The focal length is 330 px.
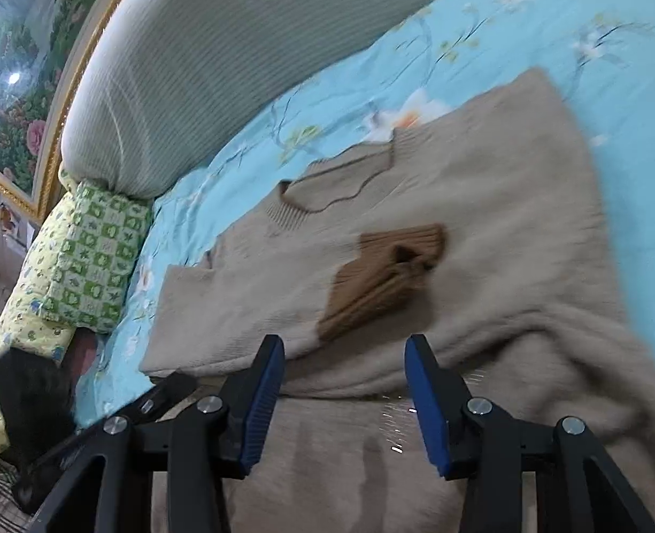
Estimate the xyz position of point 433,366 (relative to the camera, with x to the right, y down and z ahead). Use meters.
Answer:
(0.033, 0.031, 0.096)

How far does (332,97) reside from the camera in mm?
412

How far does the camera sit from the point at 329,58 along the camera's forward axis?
1.479 feet

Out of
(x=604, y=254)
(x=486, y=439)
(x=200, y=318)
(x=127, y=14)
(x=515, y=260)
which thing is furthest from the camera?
(x=127, y=14)

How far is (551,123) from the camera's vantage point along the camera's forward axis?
0.15m

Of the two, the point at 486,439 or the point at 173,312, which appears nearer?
the point at 486,439

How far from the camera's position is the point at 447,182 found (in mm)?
221

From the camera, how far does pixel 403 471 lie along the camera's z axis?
0.15 m

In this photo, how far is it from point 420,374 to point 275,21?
0.52 metres

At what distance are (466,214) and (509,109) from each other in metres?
0.09

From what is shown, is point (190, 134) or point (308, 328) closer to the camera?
point (308, 328)

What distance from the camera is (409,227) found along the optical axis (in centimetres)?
21.2

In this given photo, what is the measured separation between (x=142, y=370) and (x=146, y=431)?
28.4 cm

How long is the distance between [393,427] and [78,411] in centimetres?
73.5

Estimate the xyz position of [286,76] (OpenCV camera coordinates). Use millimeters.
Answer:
(-71, -312, 478)

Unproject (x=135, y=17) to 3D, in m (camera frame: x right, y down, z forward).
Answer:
(-0.340, -0.422, 0.373)

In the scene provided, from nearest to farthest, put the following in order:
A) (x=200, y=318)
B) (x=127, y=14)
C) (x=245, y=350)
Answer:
1. (x=245, y=350)
2. (x=200, y=318)
3. (x=127, y=14)

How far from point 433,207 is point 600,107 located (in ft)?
0.48

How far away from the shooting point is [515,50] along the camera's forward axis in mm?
221

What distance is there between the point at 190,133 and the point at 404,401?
1.995 ft

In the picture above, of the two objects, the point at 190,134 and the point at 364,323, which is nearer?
the point at 364,323

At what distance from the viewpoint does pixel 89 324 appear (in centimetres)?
60.0

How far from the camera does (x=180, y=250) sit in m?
0.55
